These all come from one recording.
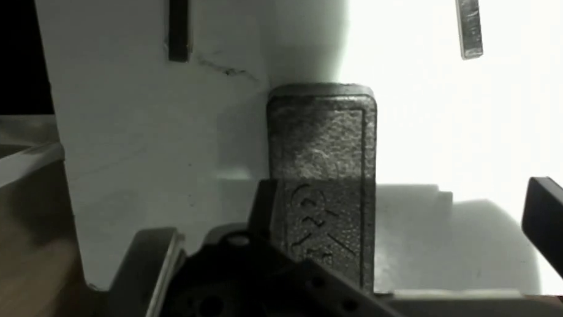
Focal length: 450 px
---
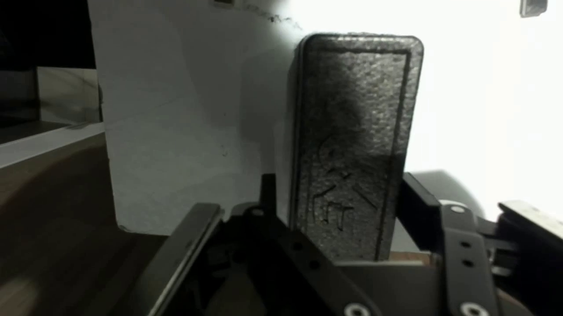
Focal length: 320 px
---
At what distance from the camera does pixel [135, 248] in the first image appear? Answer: 0.110 meters
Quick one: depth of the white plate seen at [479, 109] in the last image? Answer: 0.166 meters
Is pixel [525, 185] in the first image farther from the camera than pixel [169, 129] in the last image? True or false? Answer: true
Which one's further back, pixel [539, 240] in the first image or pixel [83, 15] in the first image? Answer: pixel [83, 15] in the first image
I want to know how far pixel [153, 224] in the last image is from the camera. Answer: 0.197 meters
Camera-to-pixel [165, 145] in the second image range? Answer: 0.183 meters
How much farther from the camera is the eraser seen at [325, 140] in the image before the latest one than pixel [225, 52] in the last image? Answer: 0.051 meters
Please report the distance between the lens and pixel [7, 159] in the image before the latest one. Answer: 1.092 meters
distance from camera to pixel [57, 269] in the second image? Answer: 0.390 meters
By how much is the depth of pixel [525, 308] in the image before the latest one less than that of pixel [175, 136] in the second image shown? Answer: 0.092 meters
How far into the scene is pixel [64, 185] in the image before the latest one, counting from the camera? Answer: 0.920 meters
